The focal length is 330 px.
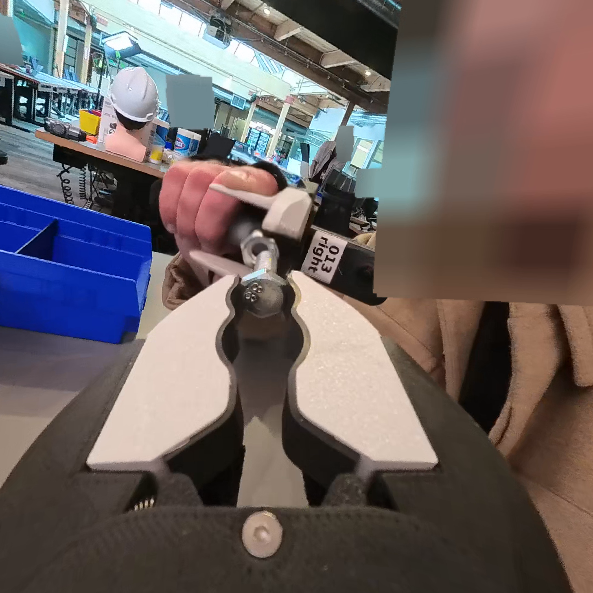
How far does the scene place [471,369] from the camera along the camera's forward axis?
333 millimetres

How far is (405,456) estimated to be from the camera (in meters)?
0.065

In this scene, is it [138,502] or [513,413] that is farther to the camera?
[513,413]

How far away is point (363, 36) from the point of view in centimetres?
400.5

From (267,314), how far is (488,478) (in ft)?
0.262

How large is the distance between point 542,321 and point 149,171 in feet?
5.566

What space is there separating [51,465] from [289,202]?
0.140 m

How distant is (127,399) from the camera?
70mm

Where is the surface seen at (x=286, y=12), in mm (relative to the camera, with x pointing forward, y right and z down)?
(3709, -143, -3114)

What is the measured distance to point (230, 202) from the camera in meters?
0.216

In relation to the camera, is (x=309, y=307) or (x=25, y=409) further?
(x=25, y=409)

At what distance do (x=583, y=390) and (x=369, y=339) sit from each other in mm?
257

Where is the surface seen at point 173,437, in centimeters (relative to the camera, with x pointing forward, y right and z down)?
(6.3, -2.5, 2.9)

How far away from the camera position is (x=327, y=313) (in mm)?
105

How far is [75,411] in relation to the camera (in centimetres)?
6.7

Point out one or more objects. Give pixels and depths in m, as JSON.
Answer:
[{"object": "silver nut", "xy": [256, 246], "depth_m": 0.153}, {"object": "blue divided bin", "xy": [1, 254], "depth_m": 0.301}, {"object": "silver bolt", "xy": [261, 296], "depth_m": 0.120}]

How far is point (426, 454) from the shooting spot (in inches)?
2.59

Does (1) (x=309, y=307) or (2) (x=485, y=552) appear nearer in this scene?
(2) (x=485, y=552)
